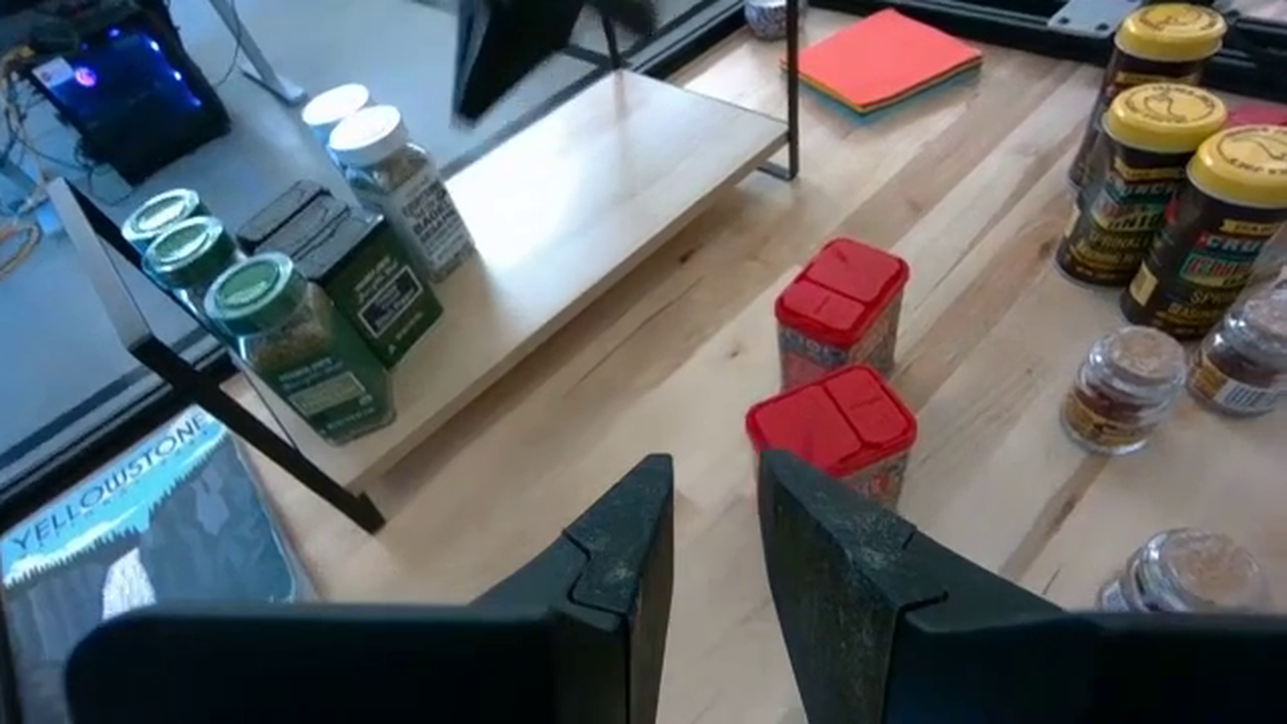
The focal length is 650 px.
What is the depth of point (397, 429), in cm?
37.4
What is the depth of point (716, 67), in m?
0.653
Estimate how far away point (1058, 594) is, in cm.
29.6
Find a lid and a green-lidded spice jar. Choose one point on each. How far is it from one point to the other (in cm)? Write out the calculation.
Lid: at (851, 280), depth ~ 33.0 cm
Green-lidded spice jar: at (296, 342), depth ~ 31.2 cm
Difference across the image ~ 27.5 cm
Depth difference = 33.0 - 31.2 = 1.8 cm
Straight-line distance = sqrt(difference across the image**2 + depth difference**2) = sqrt(27.5**2 + 1.8**2) = 27.6 cm
